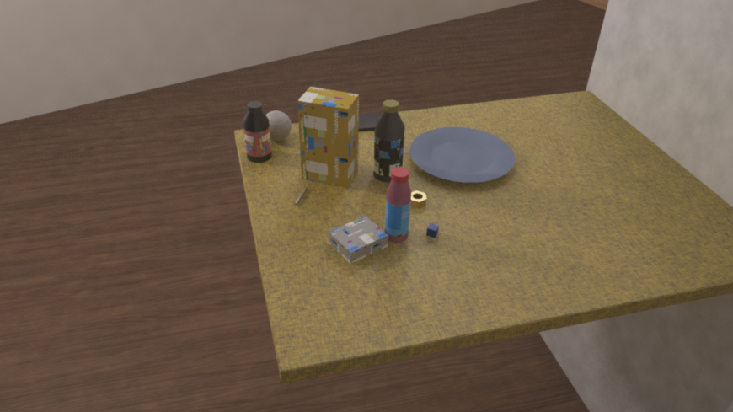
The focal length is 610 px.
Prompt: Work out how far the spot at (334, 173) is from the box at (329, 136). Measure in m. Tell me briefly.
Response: distance from the spot at (334, 173) to the box at (329, 136) is roughly 0.086 m

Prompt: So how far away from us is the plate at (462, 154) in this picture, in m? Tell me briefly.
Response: The plate at (462, 154) lies at roughly 1.342 m from the camera.

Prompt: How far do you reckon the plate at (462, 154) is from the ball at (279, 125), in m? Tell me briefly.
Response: distance from the plate at (462, 154) to the ball at (279, 125) is roughly 0.403 m

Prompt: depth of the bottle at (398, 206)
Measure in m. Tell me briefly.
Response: The distance from the camera to the bottle at (398, 206) is 1.056 m.

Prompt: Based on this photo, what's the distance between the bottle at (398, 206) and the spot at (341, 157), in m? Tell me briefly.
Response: The spot at (341, 157) lies at a distance from the bottle at (398, 206) of about 0.199 m.

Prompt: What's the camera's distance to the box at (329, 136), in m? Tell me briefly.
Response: The box at (329, 136) has a depth from the camera of 1.178 m.

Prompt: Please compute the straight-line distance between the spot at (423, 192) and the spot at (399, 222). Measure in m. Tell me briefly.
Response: A string stretched from the spot at (423, 192) to the spot at (399, 222) would measure 0.173 m.

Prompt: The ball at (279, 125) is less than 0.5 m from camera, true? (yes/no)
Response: No

